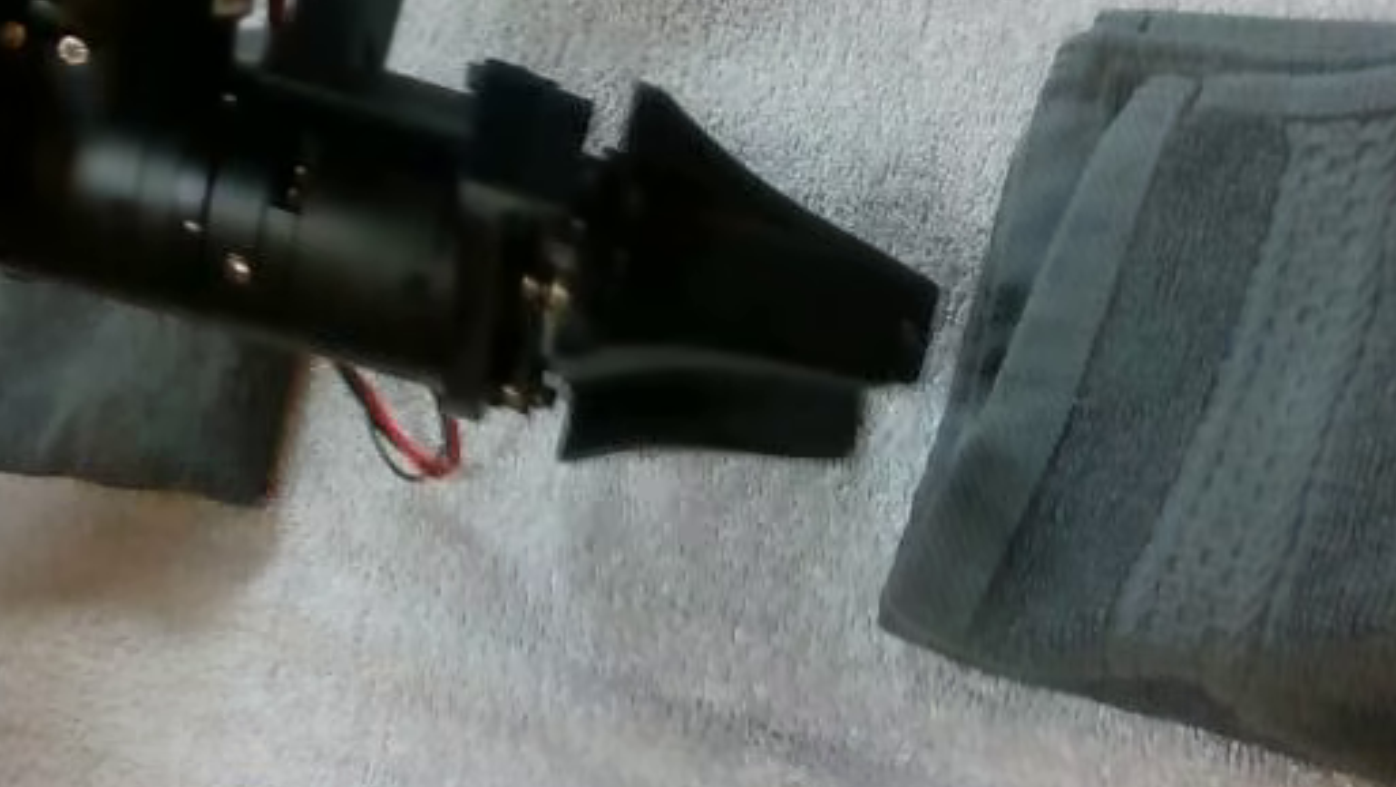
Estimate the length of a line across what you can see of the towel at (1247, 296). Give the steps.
Physical span ≈ 16.4 cm
Edges: (1247, 17), (1247, 742)
Span in the image = 742 − 17 = 725 px
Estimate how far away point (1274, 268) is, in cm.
34.0
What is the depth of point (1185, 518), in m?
0.321
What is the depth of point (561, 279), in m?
0.313
